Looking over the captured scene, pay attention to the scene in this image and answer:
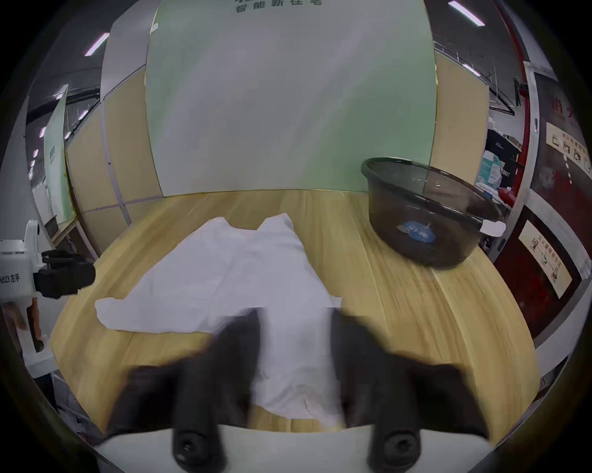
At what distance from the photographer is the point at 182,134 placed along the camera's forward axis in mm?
504

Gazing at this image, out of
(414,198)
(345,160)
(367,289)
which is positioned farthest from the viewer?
(345,160)

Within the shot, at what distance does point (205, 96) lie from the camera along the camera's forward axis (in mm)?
428

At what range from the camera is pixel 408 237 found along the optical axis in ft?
0.95

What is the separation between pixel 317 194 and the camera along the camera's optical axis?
59.0 cm

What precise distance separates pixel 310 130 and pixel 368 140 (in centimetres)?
19.6

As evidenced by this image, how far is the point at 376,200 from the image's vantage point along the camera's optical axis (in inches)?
13.25

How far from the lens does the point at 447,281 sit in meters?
0.26

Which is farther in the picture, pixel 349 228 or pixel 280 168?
pixel 280 168

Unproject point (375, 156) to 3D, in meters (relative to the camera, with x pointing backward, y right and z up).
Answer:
(-0.530, 0.276, 0.281)

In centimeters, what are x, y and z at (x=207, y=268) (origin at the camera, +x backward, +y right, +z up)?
(-31.3, -17.5, -6.2)

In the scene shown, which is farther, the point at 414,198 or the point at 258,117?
the point at 258,117

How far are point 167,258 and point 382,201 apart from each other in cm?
47.8

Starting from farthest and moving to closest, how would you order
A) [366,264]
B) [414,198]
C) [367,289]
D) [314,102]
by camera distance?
[314,102] > [366,264] > [367,289] > [414,198]

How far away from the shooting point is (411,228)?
273 mm

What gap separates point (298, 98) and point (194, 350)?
0.67 metres

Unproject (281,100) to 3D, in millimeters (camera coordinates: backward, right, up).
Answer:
(-449, -45, 437)

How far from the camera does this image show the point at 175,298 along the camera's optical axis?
9.96 inches

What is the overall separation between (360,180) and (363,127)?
0.19 meters

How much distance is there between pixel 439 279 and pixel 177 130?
3.040 ft

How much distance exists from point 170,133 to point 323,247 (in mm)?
713

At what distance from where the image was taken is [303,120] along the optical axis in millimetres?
485

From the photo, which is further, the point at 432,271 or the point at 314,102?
the point at 314,102
